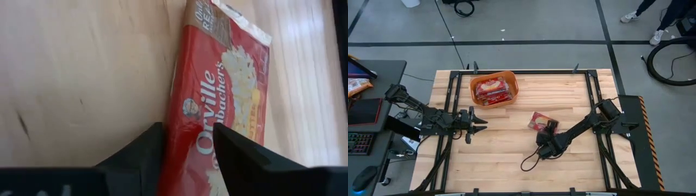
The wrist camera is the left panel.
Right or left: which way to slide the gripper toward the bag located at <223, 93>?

right

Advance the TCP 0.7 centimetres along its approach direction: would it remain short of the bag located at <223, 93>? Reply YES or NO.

YES

